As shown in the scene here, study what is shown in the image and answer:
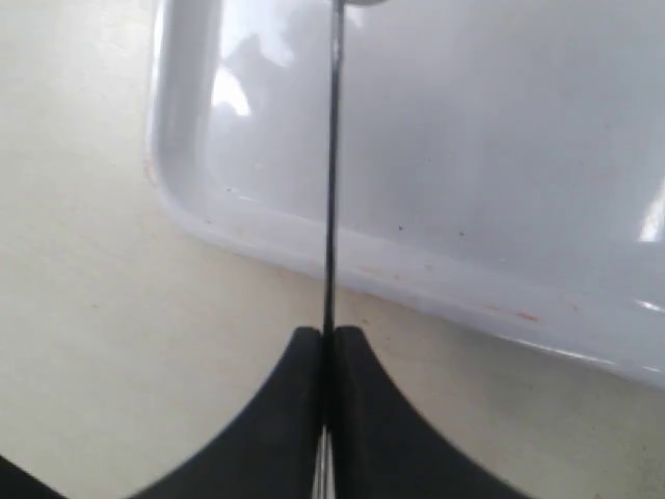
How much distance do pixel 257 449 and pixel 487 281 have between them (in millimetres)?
106

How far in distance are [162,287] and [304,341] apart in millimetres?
113

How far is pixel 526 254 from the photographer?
153 millimetres

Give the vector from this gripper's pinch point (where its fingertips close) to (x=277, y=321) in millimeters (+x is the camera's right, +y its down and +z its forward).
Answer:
(-19, 2, 66)

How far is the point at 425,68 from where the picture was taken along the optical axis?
15.6cm

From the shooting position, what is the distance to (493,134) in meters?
0.152

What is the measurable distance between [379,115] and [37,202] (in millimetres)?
151

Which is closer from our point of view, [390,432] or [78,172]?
[390,432]

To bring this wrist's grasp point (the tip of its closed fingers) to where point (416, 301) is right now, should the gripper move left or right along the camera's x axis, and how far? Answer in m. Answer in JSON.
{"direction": "right", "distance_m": 0.027}

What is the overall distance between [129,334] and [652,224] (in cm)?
18.8

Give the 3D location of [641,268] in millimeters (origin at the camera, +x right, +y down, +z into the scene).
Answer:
(86, 11, 144)

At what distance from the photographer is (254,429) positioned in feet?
0.245

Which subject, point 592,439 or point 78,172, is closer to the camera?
point 592,439

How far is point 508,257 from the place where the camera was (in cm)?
15.5

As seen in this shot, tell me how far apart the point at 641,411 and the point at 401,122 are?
0.110 metres

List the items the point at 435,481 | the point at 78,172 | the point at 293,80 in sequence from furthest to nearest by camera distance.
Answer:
the point at 78,172 > the point at 293,80 > the point at 435,481

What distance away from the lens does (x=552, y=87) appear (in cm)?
14.5

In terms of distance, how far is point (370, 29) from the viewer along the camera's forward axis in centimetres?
16.0

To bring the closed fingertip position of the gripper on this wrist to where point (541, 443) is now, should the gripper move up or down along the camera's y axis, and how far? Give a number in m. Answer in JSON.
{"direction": "down", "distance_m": 0.035}

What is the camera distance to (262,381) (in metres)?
0.192

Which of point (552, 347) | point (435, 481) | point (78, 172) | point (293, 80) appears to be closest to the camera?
point (435, 481)

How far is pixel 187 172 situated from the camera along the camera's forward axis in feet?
0.607

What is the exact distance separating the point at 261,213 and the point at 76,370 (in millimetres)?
116

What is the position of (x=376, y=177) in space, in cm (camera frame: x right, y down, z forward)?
(1.5, -1.6, 16.6)

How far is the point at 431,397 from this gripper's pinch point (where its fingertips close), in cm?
6.6

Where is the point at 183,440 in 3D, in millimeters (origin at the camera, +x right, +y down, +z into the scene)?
(-59, 85, 208)

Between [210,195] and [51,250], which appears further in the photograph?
[51,250]
